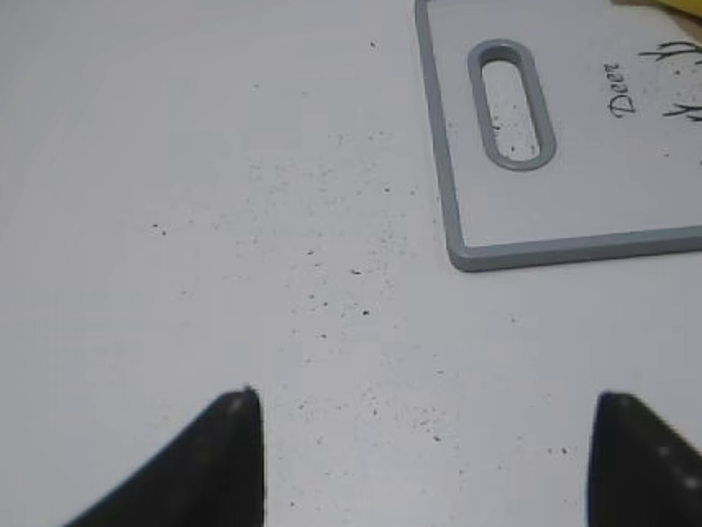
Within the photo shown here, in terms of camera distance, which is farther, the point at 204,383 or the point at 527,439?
the point at 204,383

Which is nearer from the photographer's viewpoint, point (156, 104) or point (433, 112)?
point (433, 112)

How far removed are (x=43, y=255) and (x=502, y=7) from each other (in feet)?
1.026

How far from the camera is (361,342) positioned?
0.383 metres

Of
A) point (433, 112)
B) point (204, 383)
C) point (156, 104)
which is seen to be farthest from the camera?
point (156, 104)

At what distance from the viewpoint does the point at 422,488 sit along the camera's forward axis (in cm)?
33.8

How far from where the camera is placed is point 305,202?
1.436 feet

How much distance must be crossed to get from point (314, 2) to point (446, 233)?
8.83 inches

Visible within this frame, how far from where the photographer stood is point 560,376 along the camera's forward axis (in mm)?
360

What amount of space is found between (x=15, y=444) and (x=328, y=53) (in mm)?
287

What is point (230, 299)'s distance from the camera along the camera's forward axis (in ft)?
1.331

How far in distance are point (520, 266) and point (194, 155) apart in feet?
0.652

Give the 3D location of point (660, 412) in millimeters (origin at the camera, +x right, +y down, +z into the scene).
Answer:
(134, 65, 345)

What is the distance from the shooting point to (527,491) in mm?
332

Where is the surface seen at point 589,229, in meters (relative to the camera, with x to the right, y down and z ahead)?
(0.120, -0.017, 0.398)

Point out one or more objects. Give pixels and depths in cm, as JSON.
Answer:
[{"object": "board", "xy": [620, 222], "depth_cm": 39.9}]

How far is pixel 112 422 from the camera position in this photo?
37.3cm

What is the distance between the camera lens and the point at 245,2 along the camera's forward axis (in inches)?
21.73
